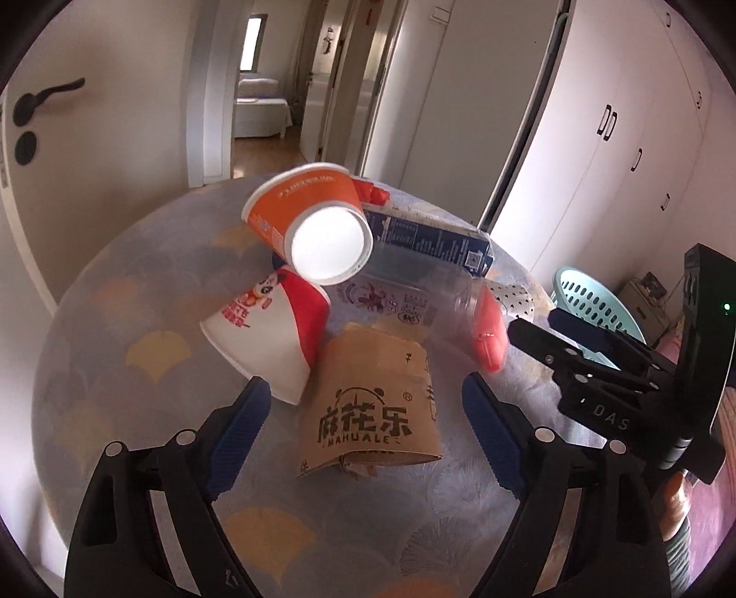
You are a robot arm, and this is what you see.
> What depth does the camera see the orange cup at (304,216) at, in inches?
6.0 inches
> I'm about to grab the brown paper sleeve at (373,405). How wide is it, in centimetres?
7.3 centimetres
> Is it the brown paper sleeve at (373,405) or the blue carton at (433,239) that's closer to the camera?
the brown paper sleeve
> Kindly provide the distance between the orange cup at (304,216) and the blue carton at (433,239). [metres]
0.116 metres
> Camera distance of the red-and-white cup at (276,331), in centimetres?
17.0 centimetres
